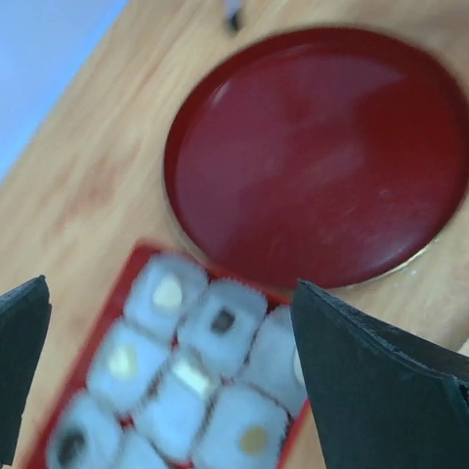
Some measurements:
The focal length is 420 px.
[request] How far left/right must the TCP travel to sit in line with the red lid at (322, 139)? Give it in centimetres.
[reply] 16 centimetres right
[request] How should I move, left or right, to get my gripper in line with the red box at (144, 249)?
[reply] left
